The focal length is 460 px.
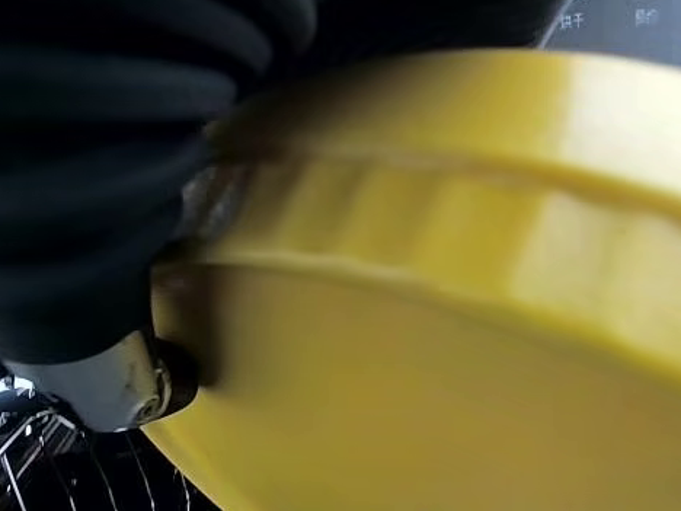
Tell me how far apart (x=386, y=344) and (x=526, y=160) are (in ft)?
0.15

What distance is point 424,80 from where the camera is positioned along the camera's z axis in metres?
0.07

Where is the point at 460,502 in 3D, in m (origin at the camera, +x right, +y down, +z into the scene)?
(0.031, 0.063, 0.113)

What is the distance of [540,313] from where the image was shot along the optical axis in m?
0.07

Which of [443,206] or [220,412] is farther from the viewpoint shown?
[220,412]

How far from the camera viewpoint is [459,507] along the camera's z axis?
0.11 m

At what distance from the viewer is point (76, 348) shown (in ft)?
0.24

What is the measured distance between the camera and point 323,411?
4.45 inches

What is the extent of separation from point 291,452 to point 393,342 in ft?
0.20

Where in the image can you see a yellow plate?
(491, 345)

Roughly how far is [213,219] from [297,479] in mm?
101

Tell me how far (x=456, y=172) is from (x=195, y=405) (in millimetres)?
104

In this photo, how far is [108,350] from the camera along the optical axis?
76 millimetres

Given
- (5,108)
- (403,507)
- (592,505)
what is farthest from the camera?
(403,507)

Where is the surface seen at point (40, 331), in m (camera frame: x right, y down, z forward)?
(-0.046, 0.012, 0.068)

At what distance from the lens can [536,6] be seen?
0.07 metres

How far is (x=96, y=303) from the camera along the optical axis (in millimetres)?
69

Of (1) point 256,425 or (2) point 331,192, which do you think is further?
(1) point 256,425
